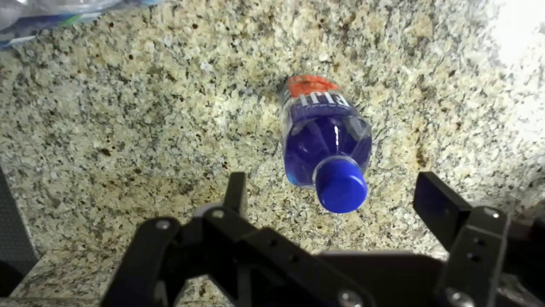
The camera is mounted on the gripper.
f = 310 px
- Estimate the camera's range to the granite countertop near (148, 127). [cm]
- Around 35.7 centimeters
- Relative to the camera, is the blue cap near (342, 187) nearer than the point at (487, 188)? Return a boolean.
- True
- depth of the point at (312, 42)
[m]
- Around 0.319 meters
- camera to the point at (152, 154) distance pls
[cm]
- Around 37.2 centimeters
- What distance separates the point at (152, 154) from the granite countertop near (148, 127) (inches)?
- Around 1.3 inches
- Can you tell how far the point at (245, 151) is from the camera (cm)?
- Around 37.3 centimeters
